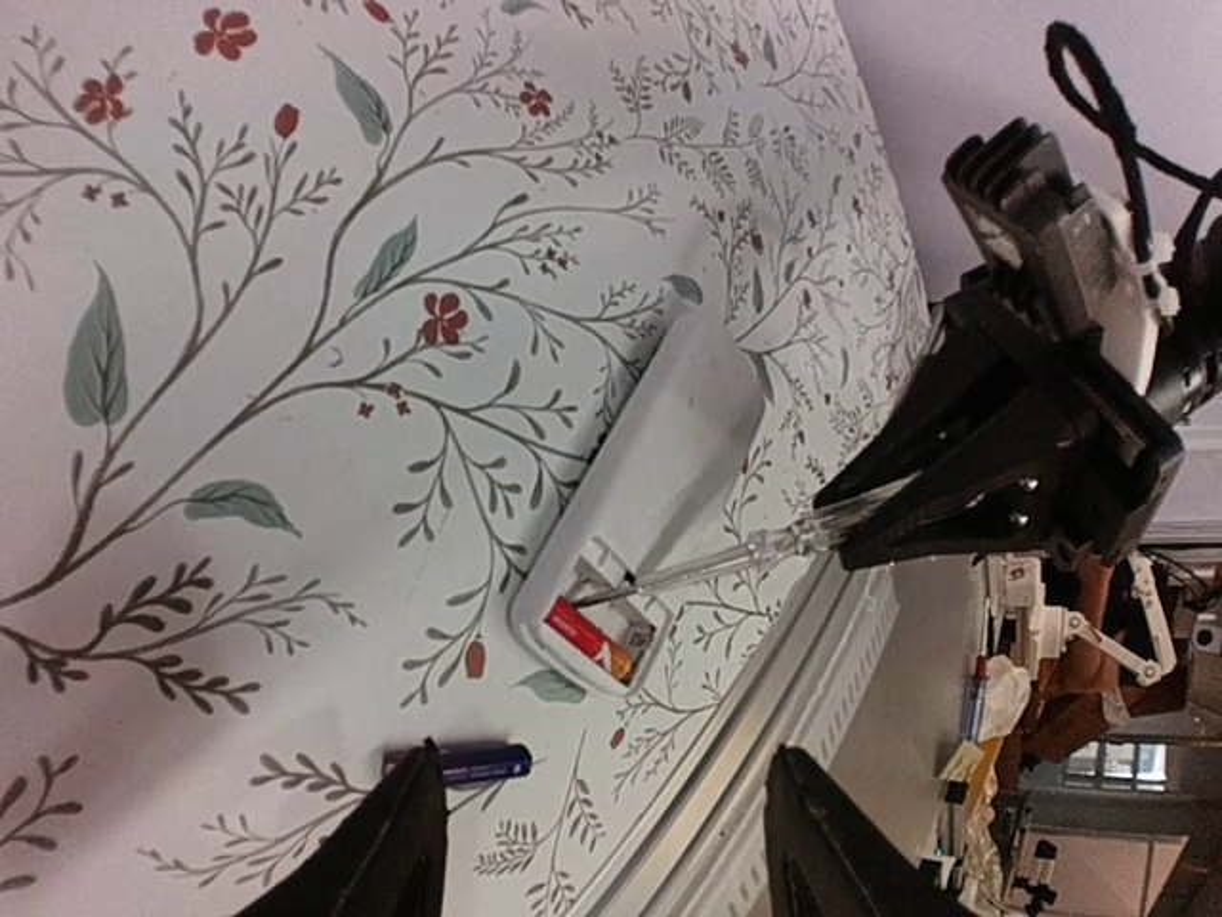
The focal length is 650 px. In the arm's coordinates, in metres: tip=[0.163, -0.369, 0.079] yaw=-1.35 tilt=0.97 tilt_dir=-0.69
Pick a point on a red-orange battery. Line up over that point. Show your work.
Red-orange battery: at (566, 619)
Where the gripper would land: (368, 682)
Error right in the picture ≈ 0.057 m
Error up in the picture ≈ 0.012 m
Picture right, in the arm's axes = (cos(yaw), sin(yaw)) = (cos(-1.35), sin(-1.35)) = (0.219, -0.976)
Picture up, in the arm's axes = (-sin(yaw), cos(yaw)) = (0.976, 0.219)
Move = error right × picture right + error up × picture up = 0.057 × (0.219, -0.976) + 0.012 × (0.976, 0.219) = (0.024, -0.053) m
New position = tip + move = (0.163, -0.369) + (0.024, -0.053) = (0.187, -0.422) m
Length of the move = √(0.024² + (-0.053)²) = 0.058 m
Already lined up (within 0.02 m)? 0.058 ≥ 0.02, so no
